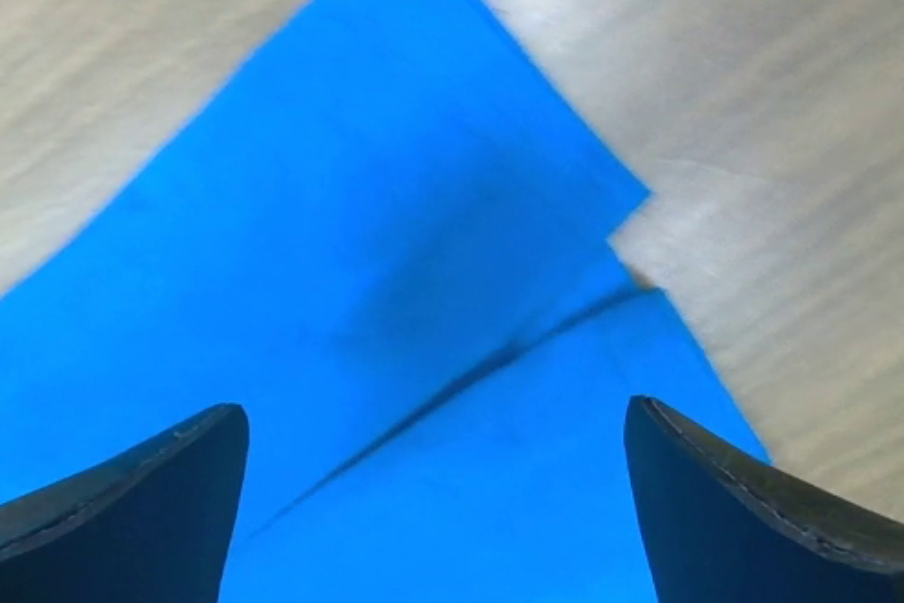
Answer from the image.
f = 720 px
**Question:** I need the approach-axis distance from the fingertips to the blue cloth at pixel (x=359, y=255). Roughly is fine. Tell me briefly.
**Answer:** Close to 0.06 meters.

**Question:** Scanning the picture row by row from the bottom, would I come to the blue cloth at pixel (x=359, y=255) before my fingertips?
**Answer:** No.

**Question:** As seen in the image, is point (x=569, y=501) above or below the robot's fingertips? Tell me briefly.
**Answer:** In the image, point (x=569, y=501) is below the robot's fingertips.

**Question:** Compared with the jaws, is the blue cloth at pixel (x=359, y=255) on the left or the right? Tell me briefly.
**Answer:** From what I can see, left.

